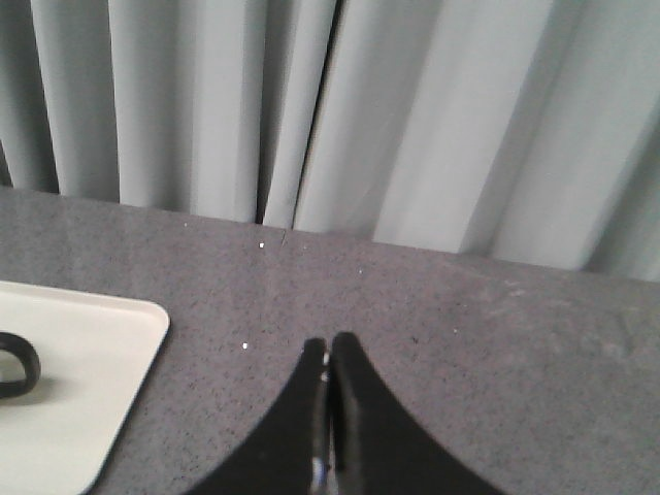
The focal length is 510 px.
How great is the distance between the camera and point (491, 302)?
2.060 feet

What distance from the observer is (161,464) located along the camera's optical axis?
0.393 meters

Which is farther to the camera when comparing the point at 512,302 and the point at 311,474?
the point at 512,302

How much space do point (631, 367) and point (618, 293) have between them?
5.94 inches

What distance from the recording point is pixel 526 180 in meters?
0.683

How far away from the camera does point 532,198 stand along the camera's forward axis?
0.696 metres

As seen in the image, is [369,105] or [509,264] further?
[509,264]

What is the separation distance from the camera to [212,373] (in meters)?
0.475

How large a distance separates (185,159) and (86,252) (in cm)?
17.9

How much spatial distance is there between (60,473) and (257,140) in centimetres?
42.0

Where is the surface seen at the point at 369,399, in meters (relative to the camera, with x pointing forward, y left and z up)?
(0.084, -0.007, -0.027)

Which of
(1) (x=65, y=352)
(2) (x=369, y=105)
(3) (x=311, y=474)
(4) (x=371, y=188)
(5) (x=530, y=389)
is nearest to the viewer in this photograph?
(3) (x=311, y=474)

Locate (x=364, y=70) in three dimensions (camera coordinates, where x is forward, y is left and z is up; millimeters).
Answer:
(593, -44, 192)

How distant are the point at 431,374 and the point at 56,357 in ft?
1.163

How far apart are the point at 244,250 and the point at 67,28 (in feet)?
1.102

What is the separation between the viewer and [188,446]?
1.344 feet

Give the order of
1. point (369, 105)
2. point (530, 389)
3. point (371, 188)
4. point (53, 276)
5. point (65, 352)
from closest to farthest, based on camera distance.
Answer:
1. point (65, 352)
2. point (530, 389)
3. point (53, 276)
4. point (369, 105)
5. point (371, 188)

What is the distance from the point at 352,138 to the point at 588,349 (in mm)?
368

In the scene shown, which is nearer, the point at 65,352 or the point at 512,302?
the point at 65,352

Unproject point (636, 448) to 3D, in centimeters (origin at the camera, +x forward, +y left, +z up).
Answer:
(46.8, -28.4, -19.4)

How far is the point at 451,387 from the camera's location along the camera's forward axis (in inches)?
19.81

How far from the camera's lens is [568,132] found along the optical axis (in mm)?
639

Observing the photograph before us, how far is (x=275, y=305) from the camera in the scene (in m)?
0.567
